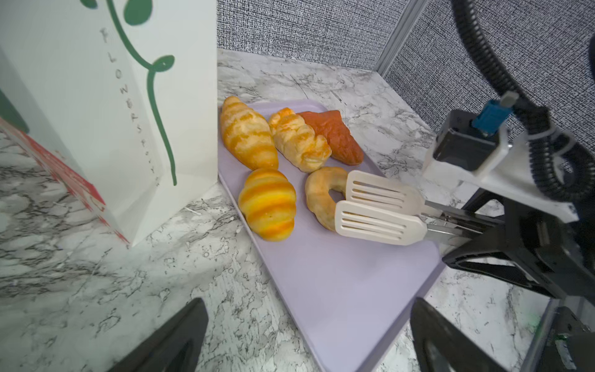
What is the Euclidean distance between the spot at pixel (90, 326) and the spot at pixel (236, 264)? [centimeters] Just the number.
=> 12
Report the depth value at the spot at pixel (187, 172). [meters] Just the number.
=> 0.22
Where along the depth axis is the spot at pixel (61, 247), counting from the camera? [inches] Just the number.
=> 7
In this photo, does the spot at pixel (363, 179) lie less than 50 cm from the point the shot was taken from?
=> yep
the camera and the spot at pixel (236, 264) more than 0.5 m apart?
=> nope
